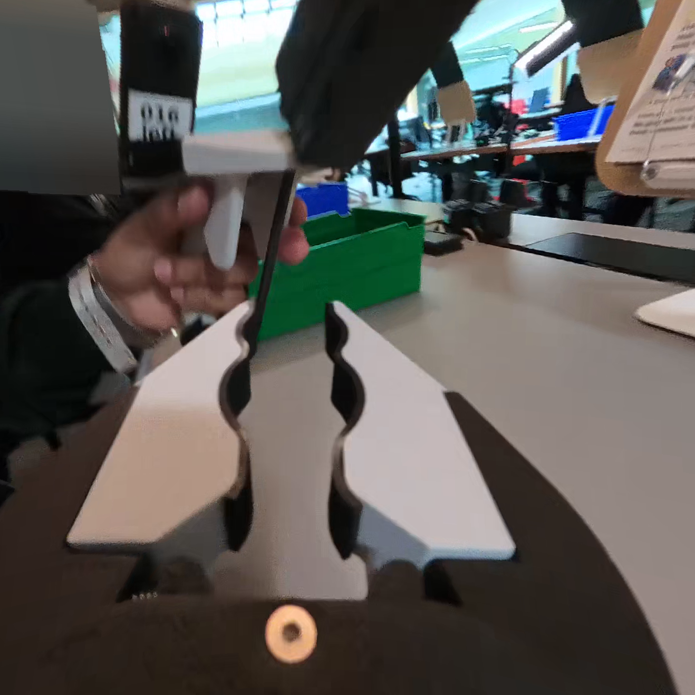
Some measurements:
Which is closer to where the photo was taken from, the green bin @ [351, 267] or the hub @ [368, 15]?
The hub is closest.
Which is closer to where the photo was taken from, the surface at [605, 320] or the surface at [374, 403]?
The surface at [374, 403] is closest.
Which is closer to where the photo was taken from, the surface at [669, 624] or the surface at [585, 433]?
The surface at [669, 624] is closest.
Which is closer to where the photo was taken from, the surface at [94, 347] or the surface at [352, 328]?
The surface at [352, 328] is closest.
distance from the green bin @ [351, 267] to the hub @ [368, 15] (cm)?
I'd say 43.7 cm.
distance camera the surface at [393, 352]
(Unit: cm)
Its depth is about 10.8 cm.
